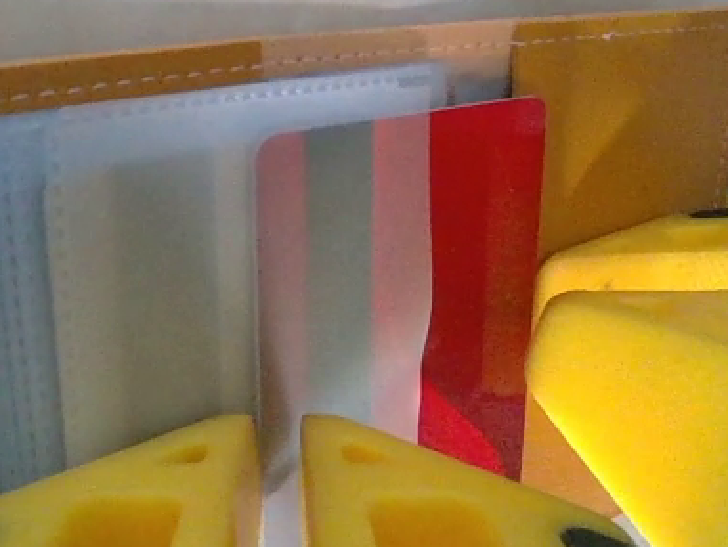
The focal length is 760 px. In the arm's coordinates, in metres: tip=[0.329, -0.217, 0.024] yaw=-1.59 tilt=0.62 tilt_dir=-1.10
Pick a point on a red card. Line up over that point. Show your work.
Red card: pixel (486, 266)
Spot straight below the gripper: (247, 429)
Error right in the picture ≈ 0.040 m
Error up in the picture ≈ 0.016 m
Picture right, in the arm's axes = (cos(yaw), sin(yaw)) = (cos(-1.59), sin(-1.59)) = (-0.019, -1.000)
Picture up, in the arm's axes = (-sin(yaw), cos(yaw)) = (1.000, -0.019)
Move = error right * picture right + error up * picture up = 0.040 * (-0.019, -1.000) + 0.016 * (1.000, -0.019) = (0.015, -0.040) m
Target = tip + move = (0.329, -0.217) + (0.015, -0.040) = (0.344, -0.257) m
Length of the move = sqrt(0.015^2 + (-0.040)^2) = 0.043 m
Lined up before the move (within 0.02 m)? 0.043 >= 0.02, so no
